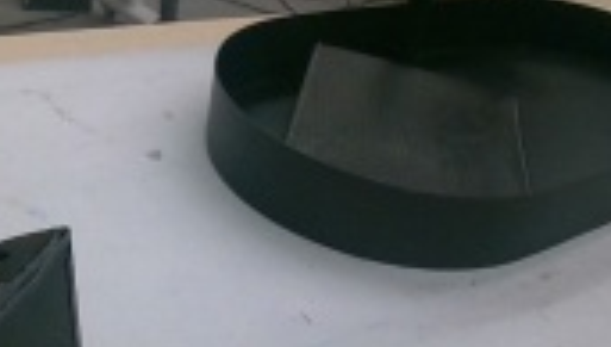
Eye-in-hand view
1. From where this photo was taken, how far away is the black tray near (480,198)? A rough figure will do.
25 cm.
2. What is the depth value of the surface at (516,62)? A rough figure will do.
45 cm.
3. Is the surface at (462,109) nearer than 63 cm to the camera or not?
Yes.
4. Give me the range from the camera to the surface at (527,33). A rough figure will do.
46 cm.
